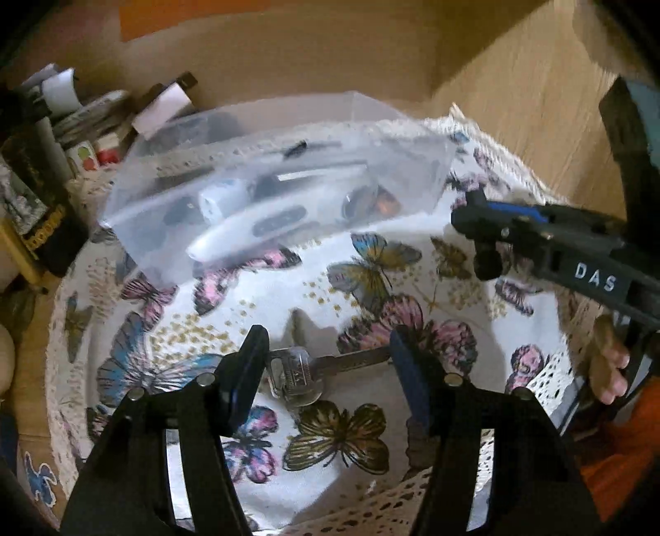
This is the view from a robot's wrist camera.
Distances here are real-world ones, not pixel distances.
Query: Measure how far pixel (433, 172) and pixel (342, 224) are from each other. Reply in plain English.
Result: In the real scene, pixel (433, 172) and pixel (342, 224) are separated by 9.0 centimeters, point to point.
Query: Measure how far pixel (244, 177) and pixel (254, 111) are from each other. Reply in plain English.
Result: In the real scene, pixel (244, 177) and pixel (254, 111) are separated by 16.5 centimeters, point to point.
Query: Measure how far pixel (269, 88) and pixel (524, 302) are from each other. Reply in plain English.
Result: In the real scene, pixel (269, 88) and pixel (524, 302) are separated by 41.2 centimeters, point to point.
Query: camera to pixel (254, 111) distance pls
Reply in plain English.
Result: The distance from the camera to pixel (254, 111) comes out to 23.0 centimeters.
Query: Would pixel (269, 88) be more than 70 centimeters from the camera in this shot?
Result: no
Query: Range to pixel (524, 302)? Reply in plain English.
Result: Seen from the camera, pixel (524, 302) lies at a depth of 16.7 centimeters.
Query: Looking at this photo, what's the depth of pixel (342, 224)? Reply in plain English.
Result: Pixel (342, 224) has a depth from the camera of 19.6 centimeters.
